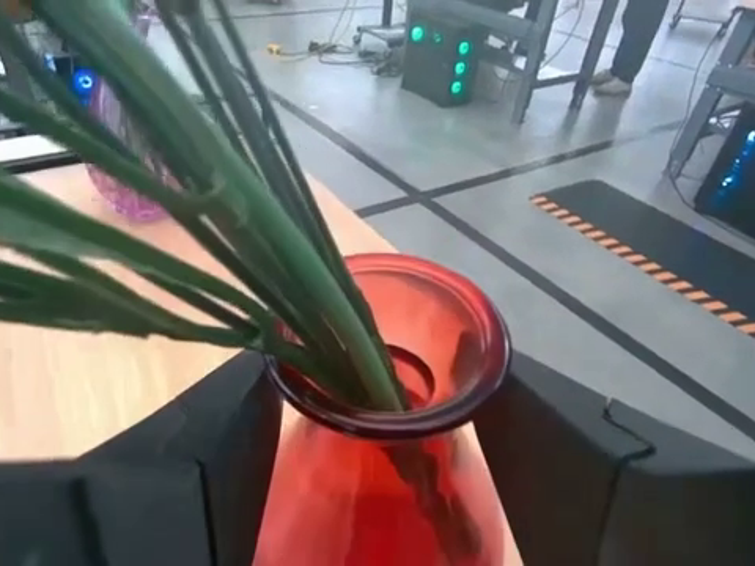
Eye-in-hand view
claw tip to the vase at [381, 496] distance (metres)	0.026
